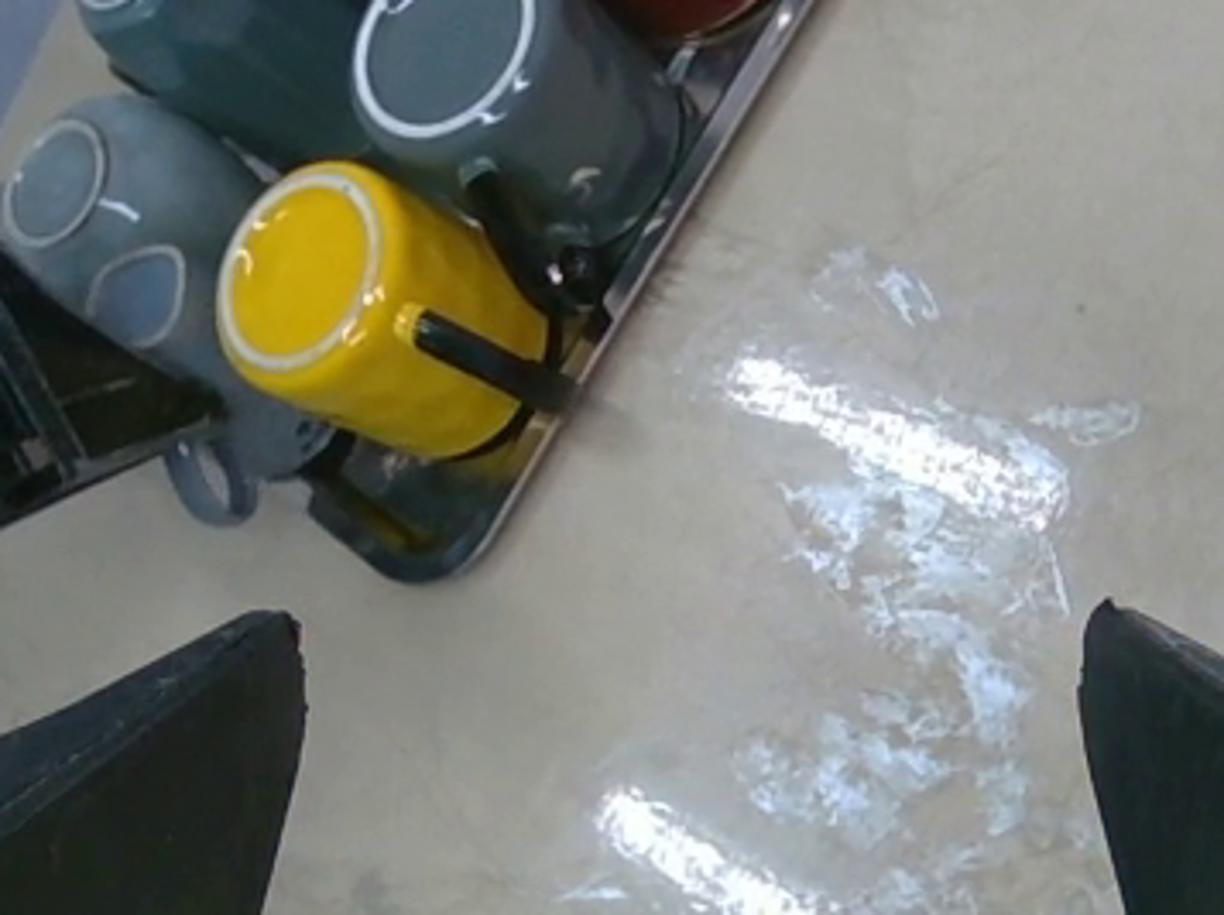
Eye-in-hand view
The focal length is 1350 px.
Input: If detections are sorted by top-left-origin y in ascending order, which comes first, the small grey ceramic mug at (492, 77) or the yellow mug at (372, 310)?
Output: The small grey ceramic mug.
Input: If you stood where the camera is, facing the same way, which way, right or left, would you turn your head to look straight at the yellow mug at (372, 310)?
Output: Left.
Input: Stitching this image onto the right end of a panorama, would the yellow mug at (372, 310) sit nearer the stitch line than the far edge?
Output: Yes.
